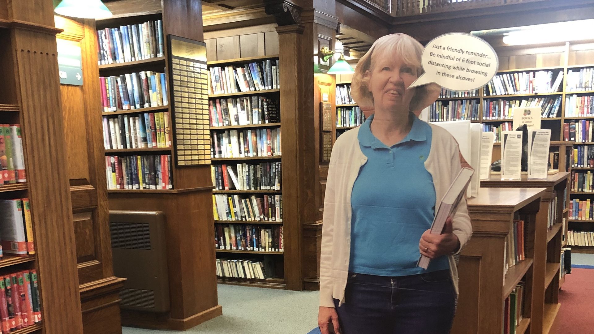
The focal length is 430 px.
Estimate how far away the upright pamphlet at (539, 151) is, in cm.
256.4
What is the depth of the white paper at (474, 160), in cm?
143.8
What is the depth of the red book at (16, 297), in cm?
194.4
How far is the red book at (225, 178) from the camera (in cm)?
416.4
